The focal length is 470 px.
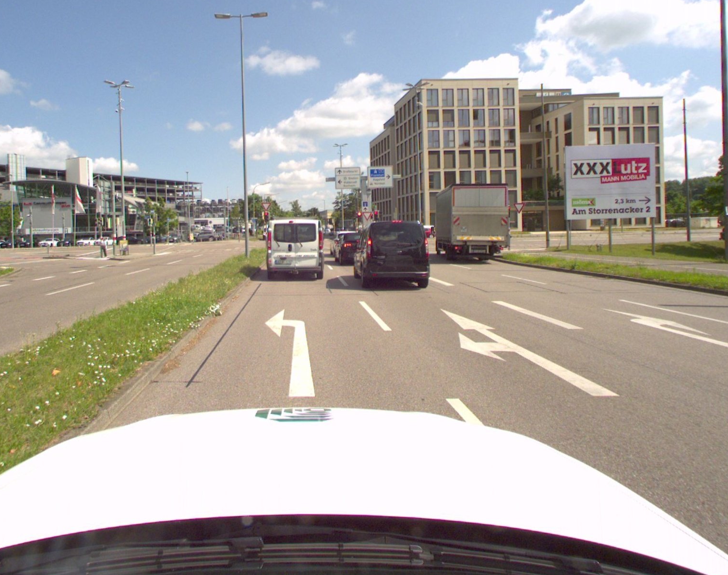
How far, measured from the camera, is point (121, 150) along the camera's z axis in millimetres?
34781

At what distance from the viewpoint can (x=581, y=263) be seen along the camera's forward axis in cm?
1946

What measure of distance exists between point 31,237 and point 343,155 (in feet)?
155

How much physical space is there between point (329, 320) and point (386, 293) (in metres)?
3.97

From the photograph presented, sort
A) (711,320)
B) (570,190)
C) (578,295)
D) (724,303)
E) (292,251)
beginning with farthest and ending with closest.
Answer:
(570,190) → (292,251) → (578,295) → (724,303) → (711,320)

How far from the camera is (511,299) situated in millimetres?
11260

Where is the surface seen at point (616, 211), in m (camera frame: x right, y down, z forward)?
(14.16, -4.49, 29.25)

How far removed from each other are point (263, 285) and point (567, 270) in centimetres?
1165

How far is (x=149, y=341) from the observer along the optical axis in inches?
209

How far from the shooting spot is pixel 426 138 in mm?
80045

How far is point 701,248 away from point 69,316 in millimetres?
42860

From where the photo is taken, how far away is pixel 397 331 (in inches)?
292

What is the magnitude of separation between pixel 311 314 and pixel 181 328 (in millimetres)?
2812

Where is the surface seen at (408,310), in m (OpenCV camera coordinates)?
(0.79, 0.41, 9.48)

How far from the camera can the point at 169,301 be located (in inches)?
321

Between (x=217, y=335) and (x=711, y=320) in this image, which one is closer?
(x=217, y=335)

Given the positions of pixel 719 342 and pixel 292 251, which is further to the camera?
pixel 292 251

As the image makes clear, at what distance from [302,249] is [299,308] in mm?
5676

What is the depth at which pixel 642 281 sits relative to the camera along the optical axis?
592 inches

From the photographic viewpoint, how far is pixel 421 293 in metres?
12.1

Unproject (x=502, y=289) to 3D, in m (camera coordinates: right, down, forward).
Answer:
(3.47, 0.00, 12.97)

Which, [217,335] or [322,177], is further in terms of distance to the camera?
[322,177]

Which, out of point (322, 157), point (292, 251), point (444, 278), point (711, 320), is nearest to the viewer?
point (711, 320)
